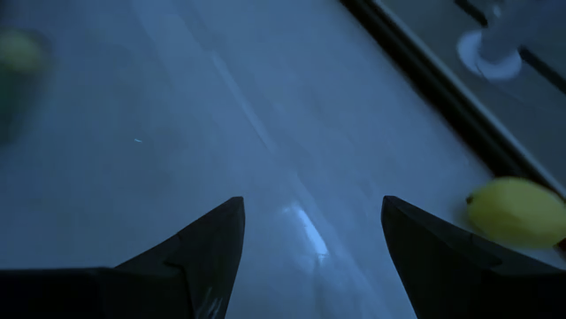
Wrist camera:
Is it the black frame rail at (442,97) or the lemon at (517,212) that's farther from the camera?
the black frame rail
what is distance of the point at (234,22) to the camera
355mm
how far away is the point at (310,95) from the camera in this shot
307mm
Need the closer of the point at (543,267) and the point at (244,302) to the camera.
the point at (543,267)
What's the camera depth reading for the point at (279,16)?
358mm
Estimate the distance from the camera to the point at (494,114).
284mm
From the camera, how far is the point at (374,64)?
325mm
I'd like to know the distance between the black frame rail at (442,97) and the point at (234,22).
258mm
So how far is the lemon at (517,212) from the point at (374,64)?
200mm
